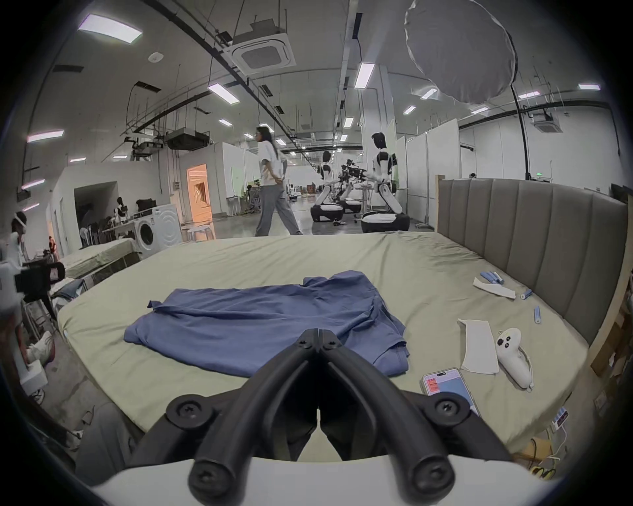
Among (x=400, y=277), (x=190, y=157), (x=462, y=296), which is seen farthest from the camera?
(x=190, y=157)

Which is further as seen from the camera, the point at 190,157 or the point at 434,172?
the point at 190,157

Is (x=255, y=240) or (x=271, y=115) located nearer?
(x=255, y=240)

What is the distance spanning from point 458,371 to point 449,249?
2.300 ft

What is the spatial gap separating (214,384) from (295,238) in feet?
3.065

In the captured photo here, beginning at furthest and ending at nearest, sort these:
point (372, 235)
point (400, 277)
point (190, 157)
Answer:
point (190, 157) → point (372, 235) → point (400, 277)

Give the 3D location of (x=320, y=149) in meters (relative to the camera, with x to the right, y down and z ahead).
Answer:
(0.173, -4.548, 7.449)

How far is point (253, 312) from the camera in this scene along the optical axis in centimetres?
40.7

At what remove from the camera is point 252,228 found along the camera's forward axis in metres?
4.582

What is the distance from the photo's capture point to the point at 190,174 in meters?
6.611

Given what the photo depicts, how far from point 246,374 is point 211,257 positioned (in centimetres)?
77.5

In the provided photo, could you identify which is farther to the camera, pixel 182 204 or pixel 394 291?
pixel 182 204

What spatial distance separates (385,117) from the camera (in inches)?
194.73

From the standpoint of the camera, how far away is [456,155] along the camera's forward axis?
190.5 cm

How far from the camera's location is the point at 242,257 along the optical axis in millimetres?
840

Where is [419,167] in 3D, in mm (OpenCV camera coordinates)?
(2087, -1741, 3188)

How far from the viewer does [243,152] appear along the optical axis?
740.6 cm

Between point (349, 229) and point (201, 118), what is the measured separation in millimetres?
8071

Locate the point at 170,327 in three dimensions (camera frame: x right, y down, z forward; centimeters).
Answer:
(-36.5, 18.6, 35.3)

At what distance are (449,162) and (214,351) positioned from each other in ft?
10.607

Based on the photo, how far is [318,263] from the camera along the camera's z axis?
72.2cm

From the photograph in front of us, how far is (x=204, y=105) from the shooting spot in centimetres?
518.9

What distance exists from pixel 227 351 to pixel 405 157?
4.823 metres
